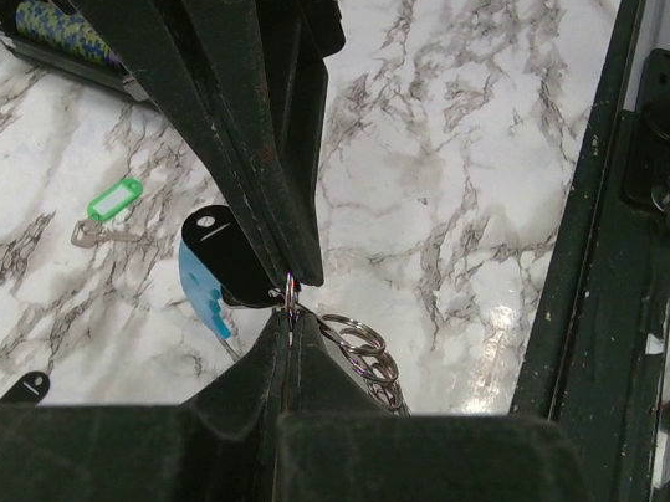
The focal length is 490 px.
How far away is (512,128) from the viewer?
0.45 meters

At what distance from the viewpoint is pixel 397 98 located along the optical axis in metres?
0.46

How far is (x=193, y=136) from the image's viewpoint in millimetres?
120

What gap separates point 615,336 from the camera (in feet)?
1.16

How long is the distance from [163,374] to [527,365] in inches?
9.91

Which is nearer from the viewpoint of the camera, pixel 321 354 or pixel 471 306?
pixel 321 354

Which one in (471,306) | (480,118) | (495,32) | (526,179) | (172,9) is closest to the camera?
(172,9)

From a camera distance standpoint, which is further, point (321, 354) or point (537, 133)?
point (537, 133)

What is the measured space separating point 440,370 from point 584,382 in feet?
0.33

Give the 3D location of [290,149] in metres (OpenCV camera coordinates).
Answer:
(-0.014, -0.031, 0.151)

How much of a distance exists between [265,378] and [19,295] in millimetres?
337

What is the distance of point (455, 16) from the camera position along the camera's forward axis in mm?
523

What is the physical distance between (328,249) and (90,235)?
188 millimetres

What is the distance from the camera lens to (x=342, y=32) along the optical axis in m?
0.17

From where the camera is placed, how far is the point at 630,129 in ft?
1.49

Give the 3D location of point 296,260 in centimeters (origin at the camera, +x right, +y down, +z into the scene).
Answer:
(-1.1, 0.3, 13.4)

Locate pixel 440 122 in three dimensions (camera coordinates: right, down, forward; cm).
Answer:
(9.5, -11.6, 44.8)

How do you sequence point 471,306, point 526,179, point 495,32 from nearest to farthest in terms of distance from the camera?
point 471,306 → point 526,179 → point 495,32

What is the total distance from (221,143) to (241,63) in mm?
20

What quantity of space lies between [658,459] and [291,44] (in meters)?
0.34

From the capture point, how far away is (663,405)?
1.077ft

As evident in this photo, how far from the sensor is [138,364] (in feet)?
1.07

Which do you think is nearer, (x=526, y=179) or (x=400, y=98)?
(x=526, y=179)
